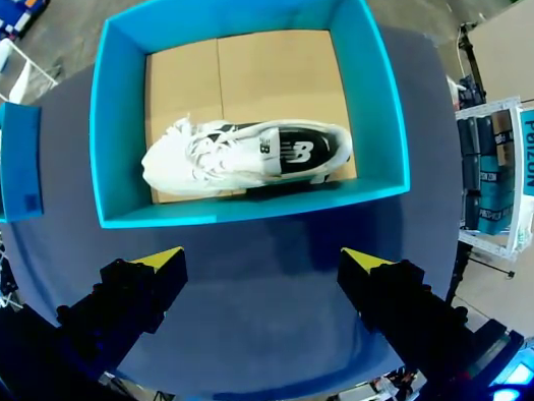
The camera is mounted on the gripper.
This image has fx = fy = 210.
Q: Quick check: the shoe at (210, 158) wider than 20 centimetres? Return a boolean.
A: False
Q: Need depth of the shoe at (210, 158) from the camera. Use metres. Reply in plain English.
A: In this image, the depth of the shoe at (210, 158) is roughly 0.250 metres.
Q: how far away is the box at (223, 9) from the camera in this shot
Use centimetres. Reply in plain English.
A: Looking through the camera, the box at (223, 9) is about 25.2 centimetres away.
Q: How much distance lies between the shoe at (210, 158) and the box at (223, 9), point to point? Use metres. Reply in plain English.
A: distance from the shoe at (210, 158) to the box at (223, 9) is roughly 0.231 metres
